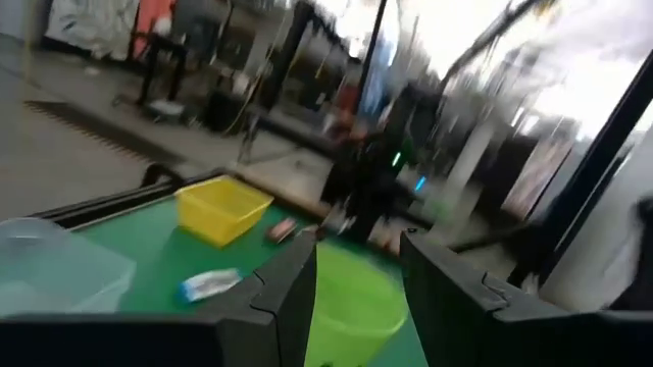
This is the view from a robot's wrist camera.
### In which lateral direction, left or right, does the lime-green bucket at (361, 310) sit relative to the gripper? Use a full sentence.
To line up with the lime-green bucket at (361, 310), the gripper must shift right.

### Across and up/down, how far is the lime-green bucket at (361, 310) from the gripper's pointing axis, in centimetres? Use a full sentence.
The alignment correction needed for the lime-green bucket at (361, 310) in the gripper frame is 2.8 centimetres right and 22.4 centimetres down.

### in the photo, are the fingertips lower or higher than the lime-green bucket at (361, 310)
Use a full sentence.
In the photo, the fingertips appear higher than the lime-green bucket at (361, 310).

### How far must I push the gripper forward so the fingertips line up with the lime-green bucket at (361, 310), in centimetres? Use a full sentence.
Only counting the approach direction, the lime-green bucket at (361, 310) is forward of the fingertip plane by 23.0 centimetres.

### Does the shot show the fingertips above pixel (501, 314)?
Yes.

